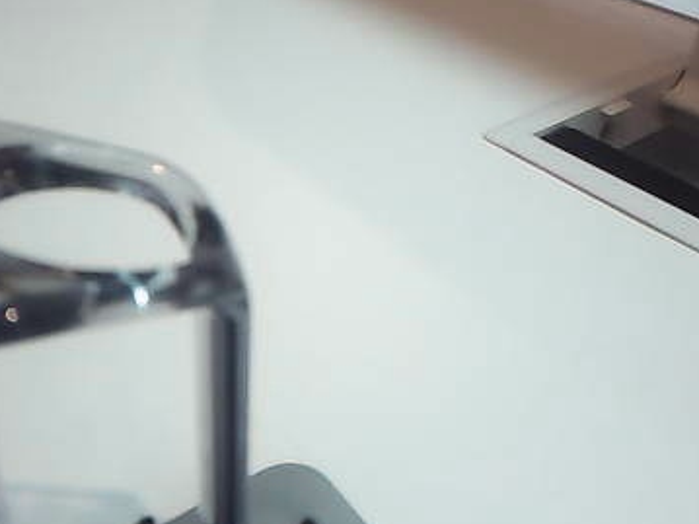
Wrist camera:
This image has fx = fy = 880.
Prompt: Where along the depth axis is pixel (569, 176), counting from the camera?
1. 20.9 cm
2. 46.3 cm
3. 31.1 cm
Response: 3

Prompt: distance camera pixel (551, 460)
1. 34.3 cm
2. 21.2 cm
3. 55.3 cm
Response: 2

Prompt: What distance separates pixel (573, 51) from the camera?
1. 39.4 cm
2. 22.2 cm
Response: 1

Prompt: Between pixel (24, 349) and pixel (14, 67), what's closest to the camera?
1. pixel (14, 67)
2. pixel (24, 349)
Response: 2

